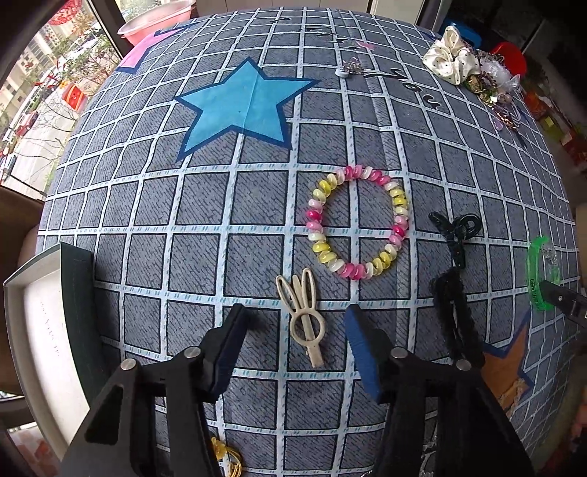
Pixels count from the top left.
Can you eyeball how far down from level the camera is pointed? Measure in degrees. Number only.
76

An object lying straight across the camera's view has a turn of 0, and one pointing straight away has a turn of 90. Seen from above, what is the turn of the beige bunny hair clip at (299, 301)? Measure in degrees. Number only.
77

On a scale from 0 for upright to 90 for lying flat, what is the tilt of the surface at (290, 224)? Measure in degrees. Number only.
90

